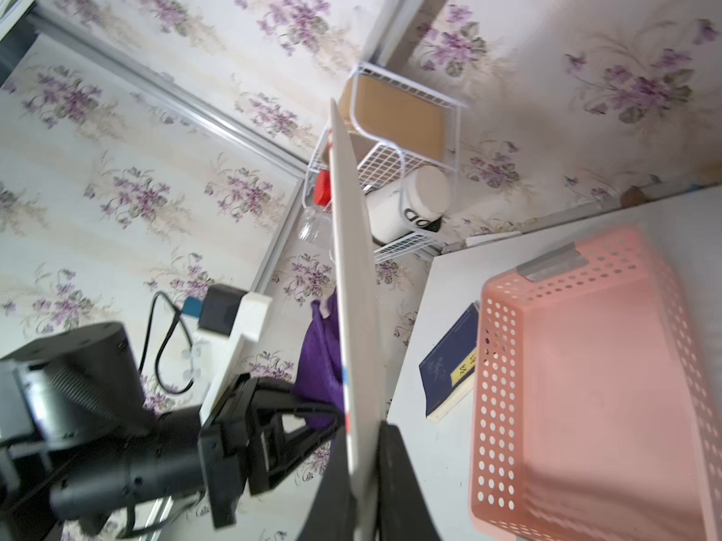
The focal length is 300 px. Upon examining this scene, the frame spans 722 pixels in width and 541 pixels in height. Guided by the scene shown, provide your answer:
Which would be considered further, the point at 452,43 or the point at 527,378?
the point at 527,378

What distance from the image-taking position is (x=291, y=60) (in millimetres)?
476

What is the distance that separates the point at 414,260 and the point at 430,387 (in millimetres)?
335

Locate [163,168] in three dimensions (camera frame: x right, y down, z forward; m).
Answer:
(-0.415, -0.201, 0.637)

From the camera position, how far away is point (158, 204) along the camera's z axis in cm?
63.0

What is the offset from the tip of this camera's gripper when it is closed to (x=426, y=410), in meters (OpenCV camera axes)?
(0.129, 0.209, 0.510)

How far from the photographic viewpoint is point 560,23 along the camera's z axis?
310 mm

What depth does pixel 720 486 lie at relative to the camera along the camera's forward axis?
21.7 cm

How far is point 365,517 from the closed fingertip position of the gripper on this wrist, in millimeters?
27

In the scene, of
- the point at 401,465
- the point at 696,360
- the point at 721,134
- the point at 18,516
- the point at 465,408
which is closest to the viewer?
the point at 401,465

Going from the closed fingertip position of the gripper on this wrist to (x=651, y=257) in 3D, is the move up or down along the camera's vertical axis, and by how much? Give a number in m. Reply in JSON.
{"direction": "up", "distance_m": 0.062}

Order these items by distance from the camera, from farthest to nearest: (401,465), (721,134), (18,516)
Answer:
(721,134) → (18,516) → (401,465)

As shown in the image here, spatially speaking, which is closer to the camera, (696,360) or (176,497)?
(176,497)

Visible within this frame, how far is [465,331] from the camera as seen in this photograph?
578 mm

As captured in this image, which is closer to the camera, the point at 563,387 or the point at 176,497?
the point at 176,497

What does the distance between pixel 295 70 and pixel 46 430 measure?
1.658 feet

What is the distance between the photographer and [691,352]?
10.88 inches

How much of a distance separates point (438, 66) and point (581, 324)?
1.199ft

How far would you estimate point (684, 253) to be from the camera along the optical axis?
0.335m

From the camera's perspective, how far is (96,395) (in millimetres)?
194

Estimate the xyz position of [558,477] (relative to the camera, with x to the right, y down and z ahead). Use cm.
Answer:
(22.8, 22.3, 35.1)

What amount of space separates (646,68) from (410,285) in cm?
59.0

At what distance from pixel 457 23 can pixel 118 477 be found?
19.74 inches

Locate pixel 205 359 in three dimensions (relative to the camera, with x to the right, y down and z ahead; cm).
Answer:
(-11.3, 6.1, 22.2)

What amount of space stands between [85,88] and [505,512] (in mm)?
958

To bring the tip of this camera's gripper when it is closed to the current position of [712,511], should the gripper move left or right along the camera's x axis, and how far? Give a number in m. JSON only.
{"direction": "right", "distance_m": 0.225}

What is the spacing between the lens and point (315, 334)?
0.251 meters
